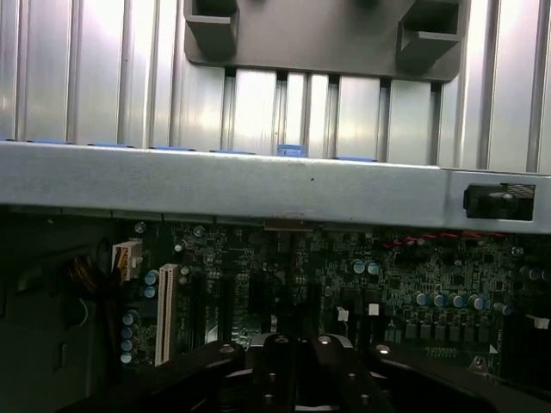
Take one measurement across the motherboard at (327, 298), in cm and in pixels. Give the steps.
Physical size ≈ 28.7 cm
Edges: (124, 295), (522, 302)
Size in pixels = √((522 − 124)² + (302 − 295)²) = 398 px
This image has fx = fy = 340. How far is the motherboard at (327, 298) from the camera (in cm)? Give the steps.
Distance from the camera = focal length × physical size ÷ size in pixels = 340 × 28.7 ÷ 398 = 24.5 cm
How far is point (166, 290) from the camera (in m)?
0.23
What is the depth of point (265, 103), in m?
0.26
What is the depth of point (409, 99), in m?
0.26
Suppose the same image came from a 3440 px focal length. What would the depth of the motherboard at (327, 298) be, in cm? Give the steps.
Distance from the camera = focal length × physical size ÷ size in pixels = 3440 × 28.7 ÷ 398 = 248.1 cm
